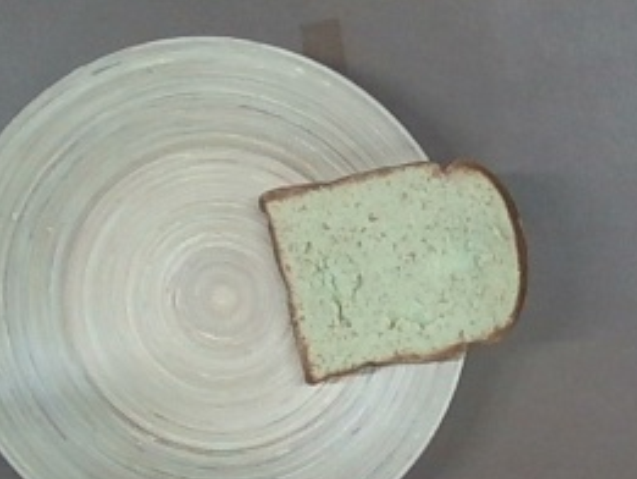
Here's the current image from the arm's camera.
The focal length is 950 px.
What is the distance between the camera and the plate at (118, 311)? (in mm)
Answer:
Depth: 569 millimeters.
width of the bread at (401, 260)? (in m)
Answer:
Around 0.140 meters, I'd say.
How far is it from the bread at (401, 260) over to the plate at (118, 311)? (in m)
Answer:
Straight line: 0.179 meters.
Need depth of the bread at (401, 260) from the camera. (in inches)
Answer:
The camera is 20.7 inches from the bread at (401, 260).
